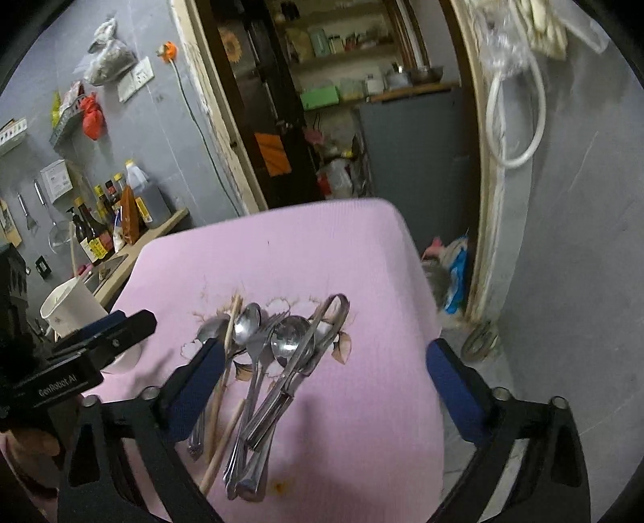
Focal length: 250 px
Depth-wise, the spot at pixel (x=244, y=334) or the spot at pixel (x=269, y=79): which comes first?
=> the spot at pixel (x=244, y=334)
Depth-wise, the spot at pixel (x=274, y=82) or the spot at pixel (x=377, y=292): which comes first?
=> the spot at pixel (x=377, y=292)
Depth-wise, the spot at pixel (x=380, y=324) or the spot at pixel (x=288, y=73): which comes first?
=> the spot at pixel (x=380, y=324)
